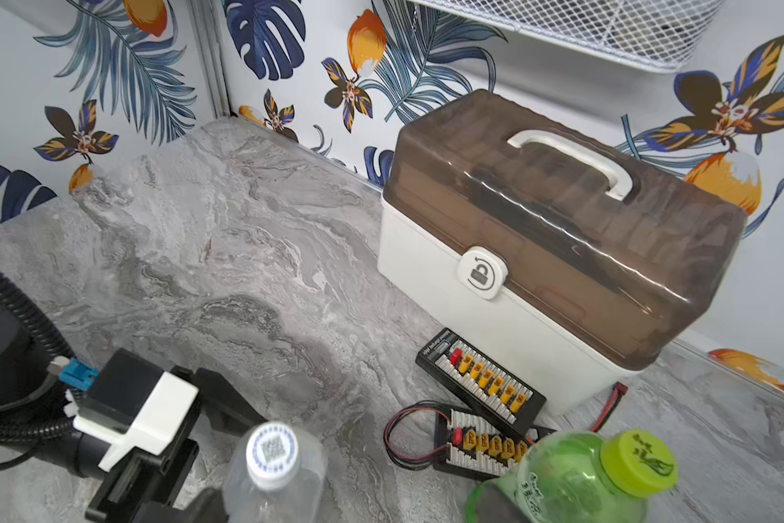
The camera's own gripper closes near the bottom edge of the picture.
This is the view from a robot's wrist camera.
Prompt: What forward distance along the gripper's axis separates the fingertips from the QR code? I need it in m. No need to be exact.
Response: 0.08 m

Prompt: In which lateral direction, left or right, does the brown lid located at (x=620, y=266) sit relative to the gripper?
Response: right

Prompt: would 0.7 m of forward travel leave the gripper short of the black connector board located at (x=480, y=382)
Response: no

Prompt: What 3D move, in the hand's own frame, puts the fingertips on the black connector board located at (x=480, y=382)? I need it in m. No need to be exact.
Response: right by 0.15 m, down by 0.17 m and forward by 0.28 m

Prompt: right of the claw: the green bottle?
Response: yes

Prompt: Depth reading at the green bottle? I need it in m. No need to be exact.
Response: 0.21 m

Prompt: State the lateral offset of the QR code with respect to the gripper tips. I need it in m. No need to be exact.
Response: left by 0.04 m

